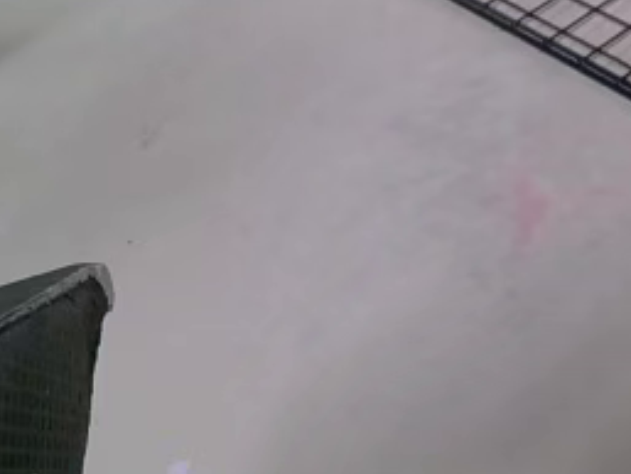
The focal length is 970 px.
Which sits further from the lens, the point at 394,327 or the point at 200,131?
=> My answer is the point at 200,131.
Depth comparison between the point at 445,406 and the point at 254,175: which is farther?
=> My answer is the point at 254,175.
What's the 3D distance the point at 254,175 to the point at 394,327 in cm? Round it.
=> Estimated: 6 cm.
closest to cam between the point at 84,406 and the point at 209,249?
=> The point at 84,406 is closer.
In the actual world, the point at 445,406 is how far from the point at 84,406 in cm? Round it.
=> ~11 cm
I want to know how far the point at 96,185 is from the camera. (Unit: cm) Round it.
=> Around 26 cm.
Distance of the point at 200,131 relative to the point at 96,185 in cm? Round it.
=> Close to 3 cm.
